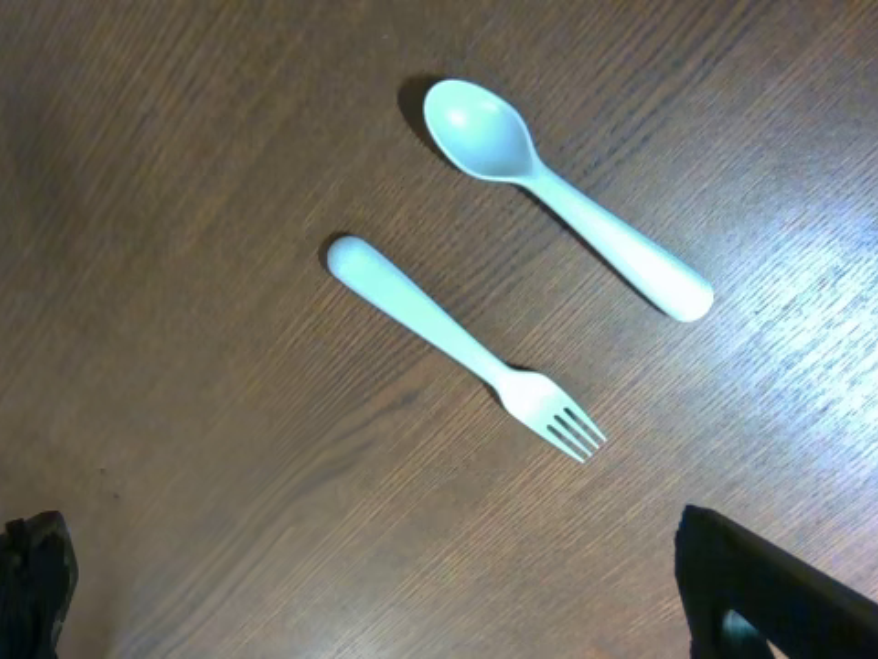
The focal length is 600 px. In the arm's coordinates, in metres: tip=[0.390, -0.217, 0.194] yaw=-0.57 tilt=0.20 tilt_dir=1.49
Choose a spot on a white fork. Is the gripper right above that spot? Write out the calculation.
White fork: at (533, 396)
Spot straight below the gripper: (400, 300)
Gap right in the picture ≈ 0.067 m
Gap up in the picture ≈ -0.046 m
Picture right, in the arm's axes = (cos(yaw), sin(yaw)) = (cos(-0.57), sin(-0.57)) = (0.842, -0.540)
Picture up, in the arm's axes = (-sin(yaw), cos(yaw)) = (0.540, 0.842)
Move = gap right × picture right + gap up × picture up = 0.067 × (0.842, -0.540) + (-0.046) × (0.540, 0.842) = (0.032, -0.075) m
New position = tip + move = (0.390, -0.217) + (0.032, -0.075) = (0.422, -0.292) m
Distance to move = √(0.032² + (-0.075)²) = 0.082 m
Lined up (within 0.02 m)? 0.082 ≥ 0.02, so no
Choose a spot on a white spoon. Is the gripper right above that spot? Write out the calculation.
White spoon: at (476, 125)
Spot straight below the gripper: (400, 300)
Gap right in the picture ≈ 0.031 m
Gap up in the picture ≈ 0.079 m
Picture right, in the arm's axes = (cos(yaw), sin(yaw)) = (cos(-0.57), sin(-0.57)) = (0.842, -0.540)
Picture up, in the arm's axes = (-sin(yaw), cos(yaw)) = (0.540, 0.842)
Move = gap right × picture right + gap up × picture up = 0.031 × (0.842, -0.540) + 0.079 × (0.540, 0.842) = (0.069, 0.050) m
New position = tip + move = (0.390, -0.217) + (0.069, 0.050) = (0.459, -0.167) m
Distance to move = √(0.069² + 0.050²) = 0.085 m
Lined up (within 0.02 m)? 0.085 ≥ 0.02, so no
